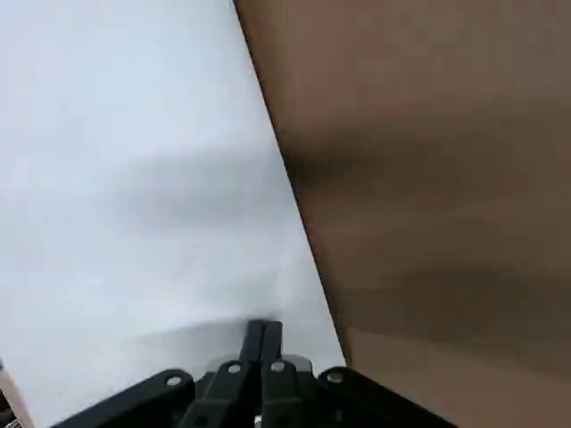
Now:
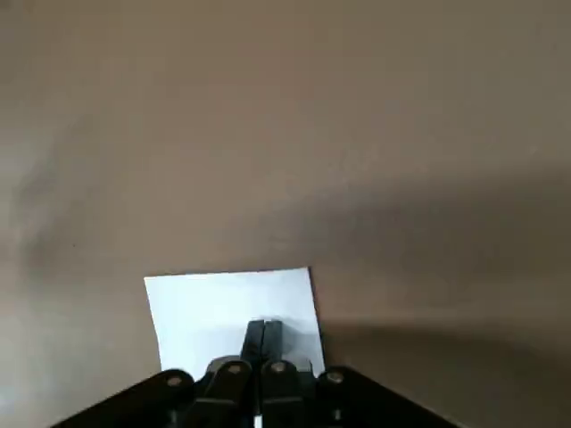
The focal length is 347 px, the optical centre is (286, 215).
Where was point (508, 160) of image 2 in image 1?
out of view
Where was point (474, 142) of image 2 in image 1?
out of view
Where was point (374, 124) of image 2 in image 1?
out of view
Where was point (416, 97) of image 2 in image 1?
out of view
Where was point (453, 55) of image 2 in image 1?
out of view
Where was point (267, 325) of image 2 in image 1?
on the gripper
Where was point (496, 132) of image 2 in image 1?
out of view
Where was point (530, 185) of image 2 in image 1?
out of view
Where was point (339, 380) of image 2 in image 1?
on the gripper
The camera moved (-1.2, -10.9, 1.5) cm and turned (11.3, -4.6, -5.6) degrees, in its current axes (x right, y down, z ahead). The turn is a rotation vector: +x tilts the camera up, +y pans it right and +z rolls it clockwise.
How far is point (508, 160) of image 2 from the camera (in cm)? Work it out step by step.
In image 1: out of view, so can't triangulate
Depth ≈ 10.2 cm
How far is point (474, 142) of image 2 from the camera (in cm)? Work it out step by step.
In image 1: out of view, so can't triangulate
Depth ≈ 10.7 cm
